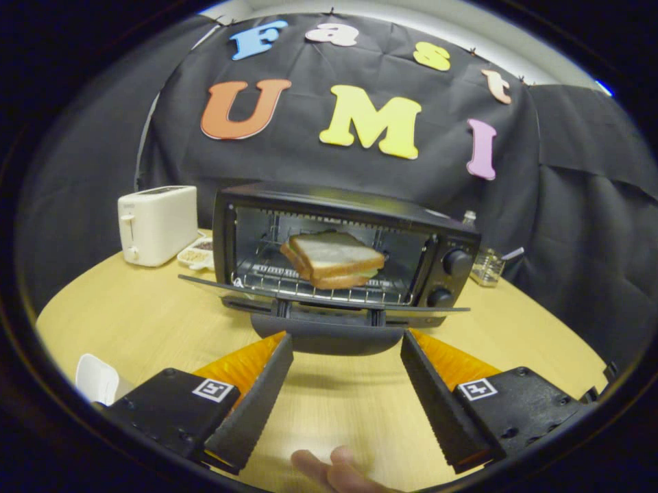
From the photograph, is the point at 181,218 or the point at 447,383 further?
the point at 181,218

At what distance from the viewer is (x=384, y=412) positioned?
15.8 cm

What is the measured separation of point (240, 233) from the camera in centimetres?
24.6

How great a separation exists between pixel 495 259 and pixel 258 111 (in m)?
0.914

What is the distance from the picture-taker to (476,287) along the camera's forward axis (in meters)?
0.464

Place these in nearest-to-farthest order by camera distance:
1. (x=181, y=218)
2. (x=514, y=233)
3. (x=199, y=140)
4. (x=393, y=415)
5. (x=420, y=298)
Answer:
(x=393, y=415), (x=420, y=298), (x=181, y=218), (x=199, y=140), (x=514, y=233)

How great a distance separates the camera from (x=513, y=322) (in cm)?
31.0

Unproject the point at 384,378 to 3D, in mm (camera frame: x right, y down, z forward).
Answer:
(59, 171, 207)

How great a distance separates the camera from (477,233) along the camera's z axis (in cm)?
22.0

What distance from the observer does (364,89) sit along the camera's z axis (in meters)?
0.632

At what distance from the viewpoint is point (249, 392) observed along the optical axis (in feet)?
0.242

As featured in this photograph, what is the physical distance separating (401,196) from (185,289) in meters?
0.694

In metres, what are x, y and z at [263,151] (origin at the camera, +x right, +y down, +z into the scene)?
(-0.220, -0.357, 0.657)

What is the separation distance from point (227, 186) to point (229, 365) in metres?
0.715

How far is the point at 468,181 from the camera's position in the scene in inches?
28.06

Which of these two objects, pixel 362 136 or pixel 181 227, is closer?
pixel 181 227

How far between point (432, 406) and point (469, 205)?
2.880 ft
